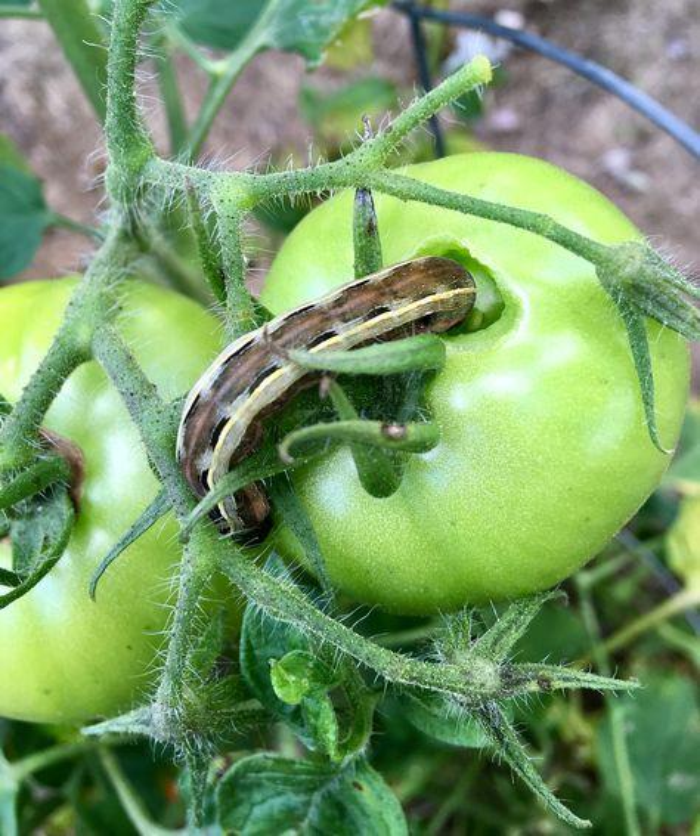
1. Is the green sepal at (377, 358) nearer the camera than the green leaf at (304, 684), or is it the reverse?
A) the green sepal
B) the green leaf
A
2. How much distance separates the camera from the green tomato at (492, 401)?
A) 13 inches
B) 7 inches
B
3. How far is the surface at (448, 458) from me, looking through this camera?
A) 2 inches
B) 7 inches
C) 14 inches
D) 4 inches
B
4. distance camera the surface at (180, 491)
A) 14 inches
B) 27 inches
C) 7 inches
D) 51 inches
C
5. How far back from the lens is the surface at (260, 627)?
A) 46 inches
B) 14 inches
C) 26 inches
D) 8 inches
D
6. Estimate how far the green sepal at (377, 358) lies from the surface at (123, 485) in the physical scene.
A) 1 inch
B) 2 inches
B
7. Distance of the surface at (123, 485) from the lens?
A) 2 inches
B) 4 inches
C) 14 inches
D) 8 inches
D
